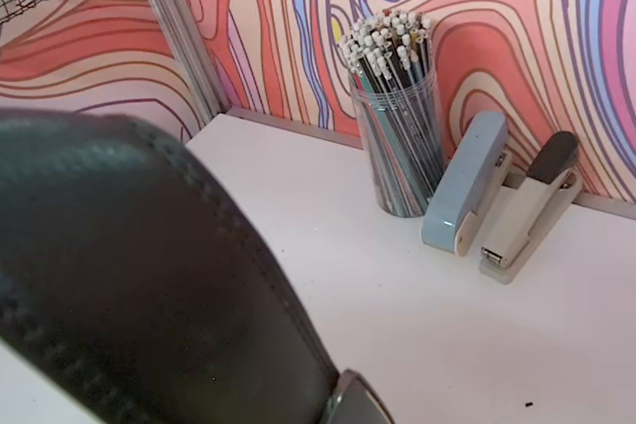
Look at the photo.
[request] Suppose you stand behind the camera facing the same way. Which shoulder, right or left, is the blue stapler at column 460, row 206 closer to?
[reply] right
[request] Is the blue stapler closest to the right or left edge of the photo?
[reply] right
